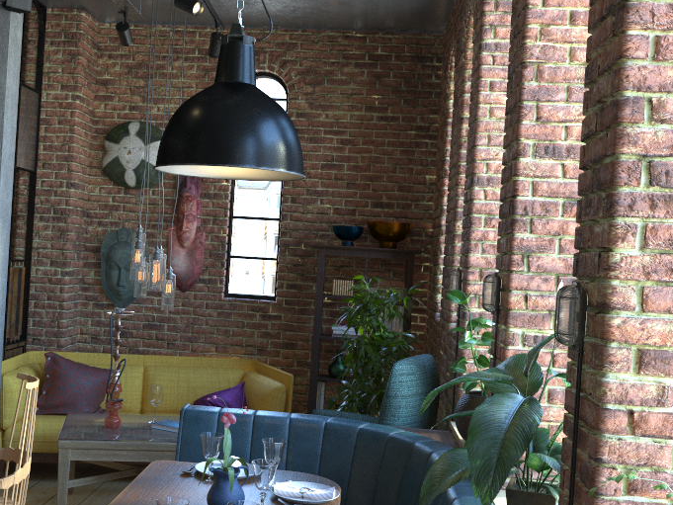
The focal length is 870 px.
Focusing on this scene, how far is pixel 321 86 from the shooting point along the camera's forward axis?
6668 mm

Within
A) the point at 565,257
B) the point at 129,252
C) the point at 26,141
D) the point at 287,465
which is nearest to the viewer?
the point at 565,257

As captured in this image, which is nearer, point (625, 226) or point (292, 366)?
point (625, 226)

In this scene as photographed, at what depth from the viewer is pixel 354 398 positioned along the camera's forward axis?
542 cm

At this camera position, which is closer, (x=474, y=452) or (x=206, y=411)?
(x=474, y=452)

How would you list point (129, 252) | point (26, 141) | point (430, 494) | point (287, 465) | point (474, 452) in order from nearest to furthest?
point (474, 452) → point (430, 494) → point (287, 465) → point (26, 141) → point (129, 252)

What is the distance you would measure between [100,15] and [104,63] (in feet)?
1.24

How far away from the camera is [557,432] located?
2.46 m

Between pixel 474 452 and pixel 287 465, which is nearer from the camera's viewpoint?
pixel 474 452

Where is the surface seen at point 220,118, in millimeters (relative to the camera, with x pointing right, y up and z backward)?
(-373, 432, -2778)

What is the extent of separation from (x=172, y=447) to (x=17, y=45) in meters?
2.68

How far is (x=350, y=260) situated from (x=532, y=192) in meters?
3.62

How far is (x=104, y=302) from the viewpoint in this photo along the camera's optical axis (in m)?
6.71

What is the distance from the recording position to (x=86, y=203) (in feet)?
21.9

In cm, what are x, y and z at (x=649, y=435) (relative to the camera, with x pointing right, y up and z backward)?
(65, -38, -187)

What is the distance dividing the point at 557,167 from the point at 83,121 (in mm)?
4408

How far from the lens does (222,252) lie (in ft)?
21.9

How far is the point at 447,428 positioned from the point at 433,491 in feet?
7.77

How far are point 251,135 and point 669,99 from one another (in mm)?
1322

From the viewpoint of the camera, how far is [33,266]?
20.9ft

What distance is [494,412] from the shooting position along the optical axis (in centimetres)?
232

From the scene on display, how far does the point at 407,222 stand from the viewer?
6643mm

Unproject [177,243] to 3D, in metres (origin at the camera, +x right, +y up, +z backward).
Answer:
(-1.23, 0.07, -6.63)
